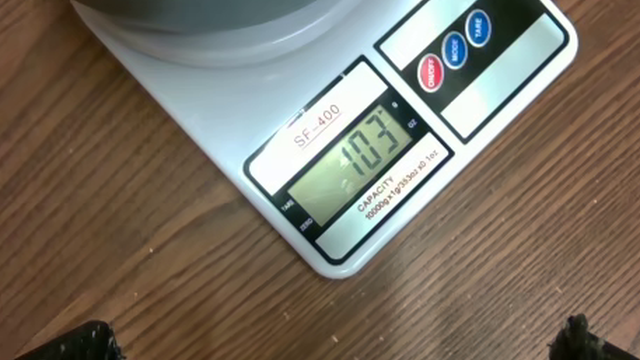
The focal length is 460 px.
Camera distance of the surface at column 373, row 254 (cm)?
17.9 cm

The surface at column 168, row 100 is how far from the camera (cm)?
18.3 cm

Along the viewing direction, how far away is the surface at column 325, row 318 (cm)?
19.0 cm

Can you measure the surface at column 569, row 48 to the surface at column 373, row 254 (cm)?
12.1 cm

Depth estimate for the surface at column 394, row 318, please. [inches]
7.4 in

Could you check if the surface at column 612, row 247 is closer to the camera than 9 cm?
no

